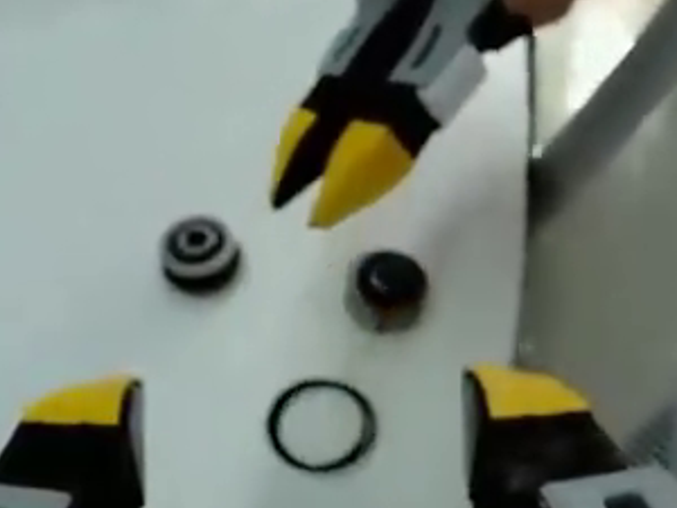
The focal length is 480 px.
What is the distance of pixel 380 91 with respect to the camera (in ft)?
0.657

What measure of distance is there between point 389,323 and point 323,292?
4.1cm

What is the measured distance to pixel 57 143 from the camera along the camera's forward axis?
320 mm

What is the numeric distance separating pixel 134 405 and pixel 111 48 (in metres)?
0.451

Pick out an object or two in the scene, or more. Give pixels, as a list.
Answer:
- ring (321,427)

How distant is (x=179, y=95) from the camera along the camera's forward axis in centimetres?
36.6

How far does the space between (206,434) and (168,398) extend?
0.083ft

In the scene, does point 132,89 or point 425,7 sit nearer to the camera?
point 425,7

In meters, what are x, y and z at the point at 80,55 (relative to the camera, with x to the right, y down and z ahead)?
(-0.272, -0.200, 0.419)

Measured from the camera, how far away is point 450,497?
18.3 centimetres

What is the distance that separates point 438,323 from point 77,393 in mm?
179

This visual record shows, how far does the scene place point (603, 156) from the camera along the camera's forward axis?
0.274 m

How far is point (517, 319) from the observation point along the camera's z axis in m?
0.241

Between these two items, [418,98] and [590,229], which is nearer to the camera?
[418,98]

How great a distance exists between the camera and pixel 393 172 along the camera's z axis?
0.642ft

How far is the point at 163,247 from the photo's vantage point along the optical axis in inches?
9.32

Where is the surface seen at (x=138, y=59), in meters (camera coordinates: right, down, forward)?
(-0.193, -0.183, 0.408)

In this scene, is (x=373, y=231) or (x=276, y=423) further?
(x=373, y=231)
